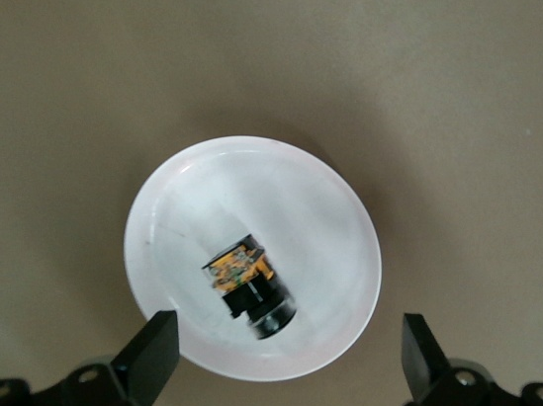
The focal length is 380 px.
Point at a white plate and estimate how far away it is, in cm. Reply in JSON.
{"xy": [225, 189], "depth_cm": 27.6}
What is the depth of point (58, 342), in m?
0.327
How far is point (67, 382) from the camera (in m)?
0.103
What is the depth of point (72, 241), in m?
0.304
